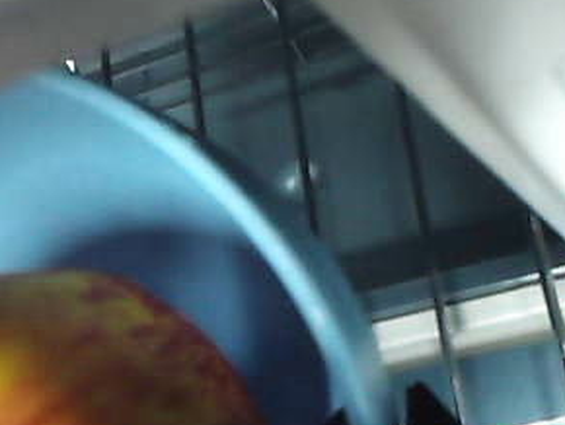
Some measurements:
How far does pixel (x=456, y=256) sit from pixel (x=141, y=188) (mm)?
They're about 91 mm apart.
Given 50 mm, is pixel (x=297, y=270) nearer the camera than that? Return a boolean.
false
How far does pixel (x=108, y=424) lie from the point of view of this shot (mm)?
Somewhere near 98 mm.
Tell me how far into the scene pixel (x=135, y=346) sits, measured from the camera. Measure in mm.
Depth: 109 mm.
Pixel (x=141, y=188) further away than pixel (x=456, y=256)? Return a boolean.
false
